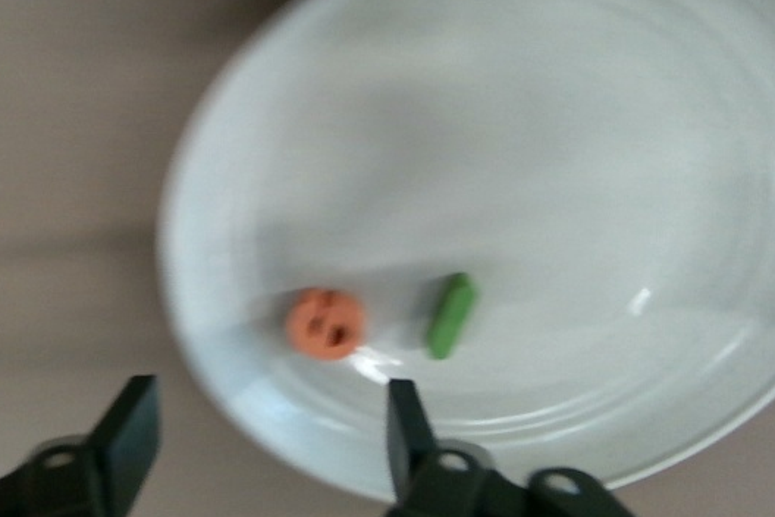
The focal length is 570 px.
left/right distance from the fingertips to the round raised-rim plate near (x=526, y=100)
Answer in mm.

right: 71 millimeters

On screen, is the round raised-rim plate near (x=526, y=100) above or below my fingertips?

above

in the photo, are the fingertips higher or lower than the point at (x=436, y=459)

higher

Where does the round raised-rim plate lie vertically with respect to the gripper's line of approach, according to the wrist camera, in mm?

up: 87 millimeters

